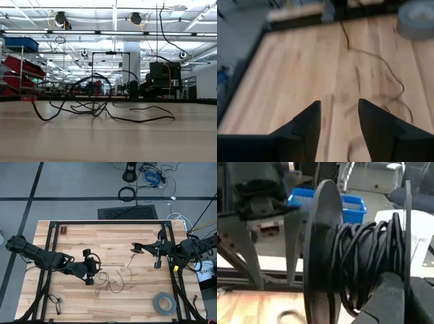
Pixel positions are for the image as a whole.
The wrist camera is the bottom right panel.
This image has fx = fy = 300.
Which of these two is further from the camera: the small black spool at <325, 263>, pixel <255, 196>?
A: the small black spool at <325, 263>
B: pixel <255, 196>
B
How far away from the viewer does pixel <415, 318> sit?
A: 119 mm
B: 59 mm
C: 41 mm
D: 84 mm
D
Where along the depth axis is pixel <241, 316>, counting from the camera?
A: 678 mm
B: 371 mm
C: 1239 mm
A
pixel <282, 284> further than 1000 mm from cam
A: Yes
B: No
B
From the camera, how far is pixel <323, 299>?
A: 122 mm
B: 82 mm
A
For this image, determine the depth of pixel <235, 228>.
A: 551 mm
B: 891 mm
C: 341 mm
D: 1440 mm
C
